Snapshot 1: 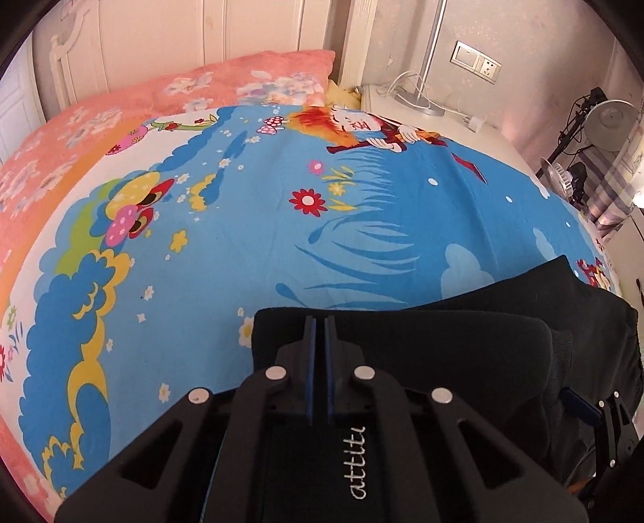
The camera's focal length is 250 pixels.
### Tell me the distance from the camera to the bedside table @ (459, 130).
50.1 centimetres

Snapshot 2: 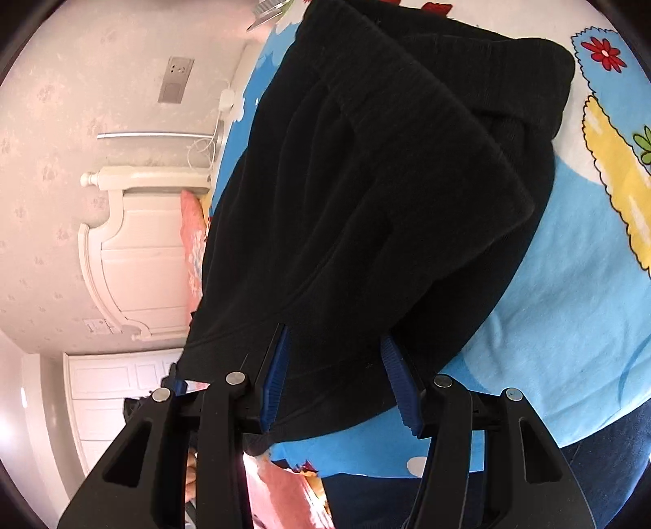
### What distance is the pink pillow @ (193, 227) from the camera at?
80.4 centimetres

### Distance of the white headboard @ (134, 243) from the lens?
94.1 centimetres

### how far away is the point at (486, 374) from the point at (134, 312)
189.9 centimetres

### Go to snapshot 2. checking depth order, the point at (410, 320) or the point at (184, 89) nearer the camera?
The point at (410, 320)

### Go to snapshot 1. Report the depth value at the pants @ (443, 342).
11.1 centimetres

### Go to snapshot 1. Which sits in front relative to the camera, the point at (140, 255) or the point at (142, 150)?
The point at (140, 255)

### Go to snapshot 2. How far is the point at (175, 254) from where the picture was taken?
112.8 centimetres

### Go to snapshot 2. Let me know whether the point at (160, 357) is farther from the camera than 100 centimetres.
Yep

